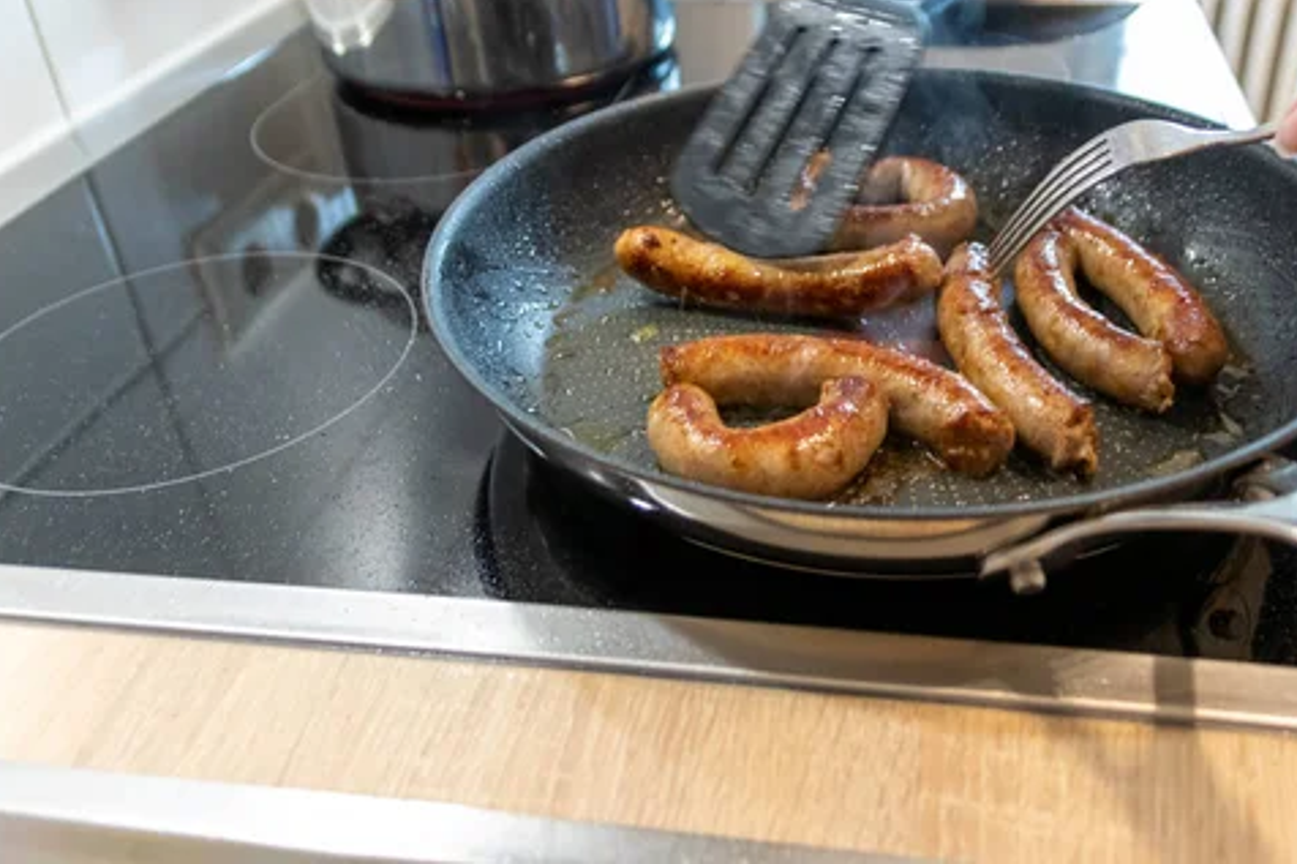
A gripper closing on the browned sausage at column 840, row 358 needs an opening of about 1.0 inches.
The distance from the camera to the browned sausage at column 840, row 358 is 19.3 inches.
